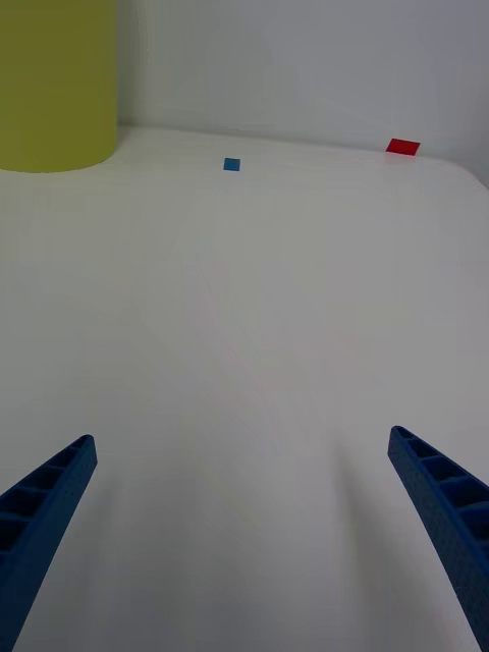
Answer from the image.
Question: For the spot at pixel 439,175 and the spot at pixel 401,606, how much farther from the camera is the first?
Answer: 355 millimetres farther.

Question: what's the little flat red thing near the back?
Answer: a red four-sided patch or marker

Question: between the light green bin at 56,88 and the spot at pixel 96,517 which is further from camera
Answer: Probably the light green bin at 56,88.

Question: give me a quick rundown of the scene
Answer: Two dark blue ribbed gripper fingers are open over a mostly empty, pale, smooth surface. Toward the back there's a small blue square and a red patch, with a large yellow-green rounded object at the top left. A plain pale wall runs along the back.

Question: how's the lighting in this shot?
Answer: It's fairly dim and soft, with faint shadows near the gripper fingers.

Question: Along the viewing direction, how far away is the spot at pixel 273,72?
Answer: Somewhere near 501 millimetres.

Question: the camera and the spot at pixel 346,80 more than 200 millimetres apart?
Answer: Yes

